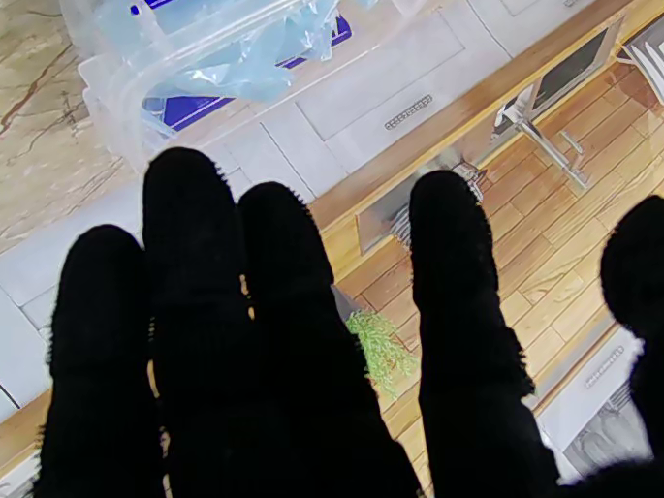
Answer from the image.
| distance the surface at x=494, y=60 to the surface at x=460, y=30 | 6.3 cm. |
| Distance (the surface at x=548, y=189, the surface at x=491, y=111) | 12.8 cm. |
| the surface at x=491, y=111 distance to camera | 70.0 cm. |
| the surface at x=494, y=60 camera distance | 72.1 cm. |
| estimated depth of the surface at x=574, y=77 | 74.1 cm. |
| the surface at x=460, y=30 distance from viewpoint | 71.1 cm. |
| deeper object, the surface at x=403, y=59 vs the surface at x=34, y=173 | The surface at x=403, y=59. |
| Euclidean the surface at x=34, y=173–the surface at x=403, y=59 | 46.8 cm. |
